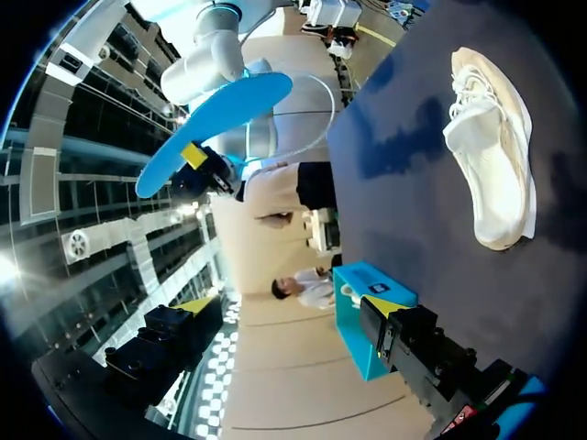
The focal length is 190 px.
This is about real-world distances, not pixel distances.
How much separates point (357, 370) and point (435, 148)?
215.2 centimetres

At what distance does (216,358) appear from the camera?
457.7 centimetres

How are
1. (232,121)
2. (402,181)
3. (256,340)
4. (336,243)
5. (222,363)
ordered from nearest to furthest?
(232,121) < (402,181) < (336,243) < (256,340) < (222,363)

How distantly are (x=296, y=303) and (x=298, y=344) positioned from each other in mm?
786

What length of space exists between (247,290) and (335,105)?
9.380ft

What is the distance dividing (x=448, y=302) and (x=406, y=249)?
196 millimetres

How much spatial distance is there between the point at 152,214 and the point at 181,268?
1813 mm

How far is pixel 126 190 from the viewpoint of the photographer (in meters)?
3.65

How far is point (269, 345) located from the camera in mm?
2072

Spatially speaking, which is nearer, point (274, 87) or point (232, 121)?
point (274, 87)

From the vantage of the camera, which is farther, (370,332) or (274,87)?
(274,87)

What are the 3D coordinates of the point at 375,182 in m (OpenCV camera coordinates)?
(0.278, -0.139, 0.590)

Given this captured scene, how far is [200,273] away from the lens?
626.7 centimetres

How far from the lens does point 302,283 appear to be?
6.846 feet

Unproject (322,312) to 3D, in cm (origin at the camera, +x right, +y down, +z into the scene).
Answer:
(44.6, 126.4, 258.2)

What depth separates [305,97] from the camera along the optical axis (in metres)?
1.95

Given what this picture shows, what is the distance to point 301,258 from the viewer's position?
8.579ft

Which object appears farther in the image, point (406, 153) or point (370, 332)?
point (406, 153)

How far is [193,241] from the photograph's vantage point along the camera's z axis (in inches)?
257.60

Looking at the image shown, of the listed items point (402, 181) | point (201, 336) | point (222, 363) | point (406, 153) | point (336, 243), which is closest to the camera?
point (201, 336)

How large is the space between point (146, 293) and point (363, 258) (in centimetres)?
501.7

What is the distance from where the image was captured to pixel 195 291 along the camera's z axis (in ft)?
19.20

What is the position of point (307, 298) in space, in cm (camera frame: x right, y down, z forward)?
(18.3, 83.3, 207.9)
